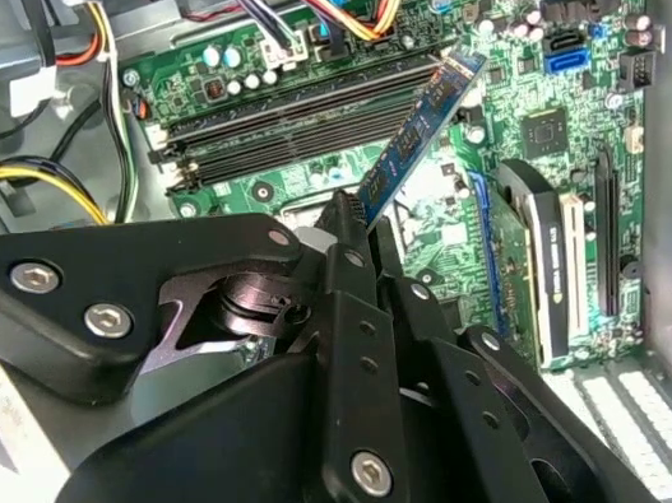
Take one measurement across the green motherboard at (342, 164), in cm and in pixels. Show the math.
True size ~ 24.8 cm
Edges: (154, 156), (641, 178)
Size in the image = sqrt((641 - 154)**2 + (178 - 156)**2) = 487 px
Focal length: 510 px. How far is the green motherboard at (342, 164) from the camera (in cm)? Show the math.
Depth = focal length * true size / size in the image = 510 * 24.8 / 487 = 26.0 cm
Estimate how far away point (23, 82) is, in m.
0.173
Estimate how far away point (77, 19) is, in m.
0.217
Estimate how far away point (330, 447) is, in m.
0.066
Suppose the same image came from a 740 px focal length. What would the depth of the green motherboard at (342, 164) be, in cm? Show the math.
Depth = focal length * true size / size in the image = 740 * 24.8 / 487 = 37.7 cm
